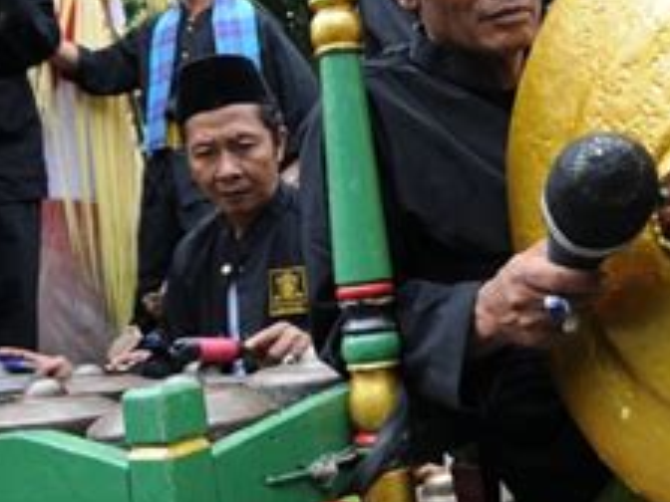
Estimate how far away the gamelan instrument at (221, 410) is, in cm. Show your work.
Opposite edges: (92, 422), (278, 407)
Actual size ≈ 22.9 cm
Size in pixels = sqrt((278 - 92)^2 + (422 - 407)^2) = 187 px
Focal length ≈ 1230 px
Distance = focal length * actual size / size in pixels = 1230 * 22.9 / 187 = 150.6 cm
